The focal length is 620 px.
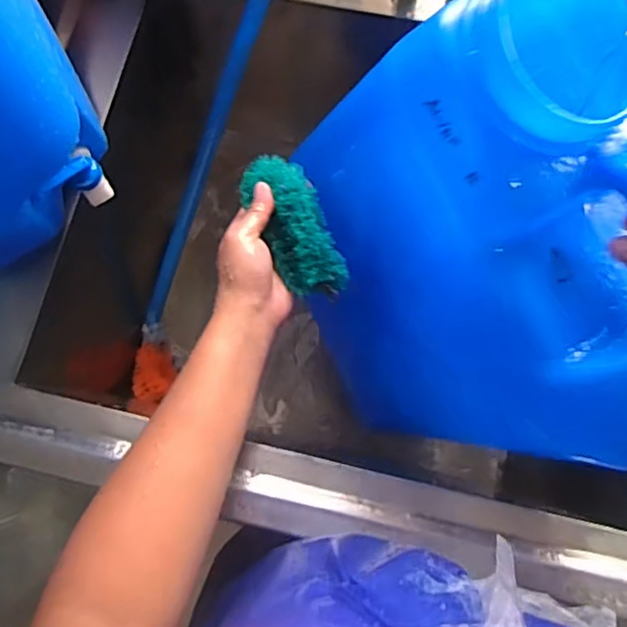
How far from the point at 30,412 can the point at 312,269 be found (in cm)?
26.7

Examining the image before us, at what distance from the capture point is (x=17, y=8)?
1.138 feet

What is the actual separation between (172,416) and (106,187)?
0.708 feet

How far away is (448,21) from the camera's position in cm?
36.5

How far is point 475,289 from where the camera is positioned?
426mm

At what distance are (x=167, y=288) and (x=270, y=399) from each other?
0.684 feet

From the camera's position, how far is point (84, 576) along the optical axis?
0.368 meters

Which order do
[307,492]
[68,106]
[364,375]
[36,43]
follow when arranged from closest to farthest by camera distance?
1. [36,43]
2. [68,106]
3. [307,492]
4. [364,375]

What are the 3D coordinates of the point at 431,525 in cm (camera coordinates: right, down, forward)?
(9.0, 15.9, 51.6)

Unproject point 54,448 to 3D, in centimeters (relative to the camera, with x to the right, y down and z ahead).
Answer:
(-21.1, 10.4, 51.4)

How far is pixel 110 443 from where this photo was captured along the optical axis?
1.699ft

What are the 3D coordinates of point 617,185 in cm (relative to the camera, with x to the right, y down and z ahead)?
(18.4, -8.1, 37.5)

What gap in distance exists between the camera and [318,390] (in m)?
0.870

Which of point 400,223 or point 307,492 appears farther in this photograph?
point 307,492

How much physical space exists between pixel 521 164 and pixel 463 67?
69 mm

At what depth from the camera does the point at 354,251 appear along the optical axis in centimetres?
52.9

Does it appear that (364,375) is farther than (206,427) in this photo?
Yes

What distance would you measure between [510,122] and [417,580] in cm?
28.4

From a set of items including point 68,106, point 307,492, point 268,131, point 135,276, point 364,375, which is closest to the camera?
point 68,106

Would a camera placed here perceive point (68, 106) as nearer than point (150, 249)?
Yes

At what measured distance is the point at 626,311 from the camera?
0.420 m

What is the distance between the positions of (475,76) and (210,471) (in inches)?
11.87

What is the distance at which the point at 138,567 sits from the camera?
37.2cm
